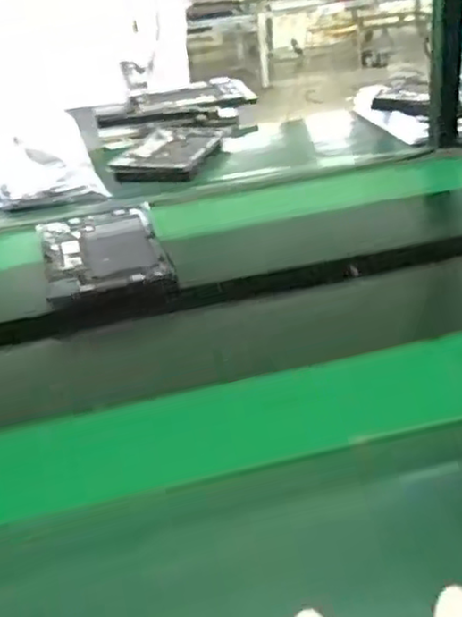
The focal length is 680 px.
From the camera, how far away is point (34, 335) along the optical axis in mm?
905

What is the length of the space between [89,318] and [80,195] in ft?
1.294

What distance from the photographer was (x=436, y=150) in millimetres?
1265

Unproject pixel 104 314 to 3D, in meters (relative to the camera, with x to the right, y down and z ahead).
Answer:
(-0.169, 0.006, 0.910)

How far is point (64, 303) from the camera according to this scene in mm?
908

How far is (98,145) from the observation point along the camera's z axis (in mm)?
1521

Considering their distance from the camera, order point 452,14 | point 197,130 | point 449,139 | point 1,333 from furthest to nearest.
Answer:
point 197,130
point 449,139
point 452,14
point 1,333

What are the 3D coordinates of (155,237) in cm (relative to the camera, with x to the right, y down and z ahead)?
(-11.3, -10.7, 101.0)

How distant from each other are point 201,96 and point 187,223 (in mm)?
749

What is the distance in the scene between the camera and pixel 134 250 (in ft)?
3.217

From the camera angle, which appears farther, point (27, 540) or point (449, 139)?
point (449, 139)

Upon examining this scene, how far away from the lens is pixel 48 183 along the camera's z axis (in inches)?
48.16

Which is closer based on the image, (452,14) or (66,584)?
(66,584)

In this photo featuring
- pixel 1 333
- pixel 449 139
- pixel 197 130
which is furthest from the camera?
pixel 197 130

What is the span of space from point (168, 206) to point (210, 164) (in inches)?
13.33

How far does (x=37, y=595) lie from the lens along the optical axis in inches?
35.75

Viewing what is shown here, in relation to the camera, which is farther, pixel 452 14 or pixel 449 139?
pixel 449 139

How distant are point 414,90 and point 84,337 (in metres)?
0.988

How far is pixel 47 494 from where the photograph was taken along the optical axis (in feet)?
2.918

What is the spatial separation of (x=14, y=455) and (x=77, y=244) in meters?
0.313

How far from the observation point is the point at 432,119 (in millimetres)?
1247

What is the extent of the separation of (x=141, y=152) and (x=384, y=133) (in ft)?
1.670

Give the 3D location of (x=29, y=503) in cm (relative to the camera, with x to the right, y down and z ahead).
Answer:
(-25.2, 24.1, 88.6)
